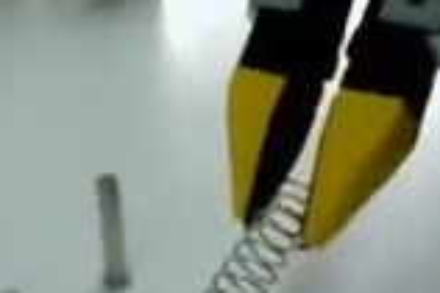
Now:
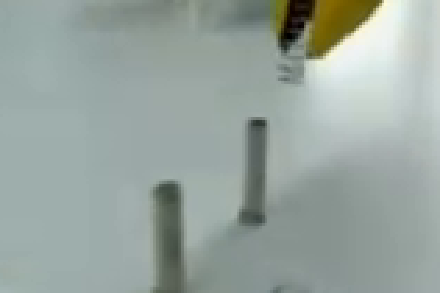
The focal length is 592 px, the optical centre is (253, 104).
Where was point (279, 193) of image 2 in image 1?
[147, 229]
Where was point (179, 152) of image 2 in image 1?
[33, 184]
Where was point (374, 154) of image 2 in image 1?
hidden
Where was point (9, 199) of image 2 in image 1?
out of view
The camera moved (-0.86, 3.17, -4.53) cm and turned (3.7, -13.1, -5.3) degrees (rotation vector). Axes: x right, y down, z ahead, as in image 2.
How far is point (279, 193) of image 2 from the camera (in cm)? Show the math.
Match in image 1: (147, 229)
Lens distortion: small
Without the rotation = (147, 229) rotated by (-3.7, 13.1, 5.3) degrees = (270, 263)
Disparity in y = 263 - 193 = 70 px
Pixels from centre = 263 - 104 = 159 px
Depth = (focal length * move down - pixels from centre * move ahead) / disparity = (592 * 3.17 - 159 * (-4.53)) / 70 = (1876.64 - (-720.27)) / 70 = 2596.91 / 70 = 37.1 cm
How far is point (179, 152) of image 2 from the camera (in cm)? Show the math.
Match in image 1: (33, 184)
Lens distortion: too large to triangulate
Estimated depth: about 42.4 cm
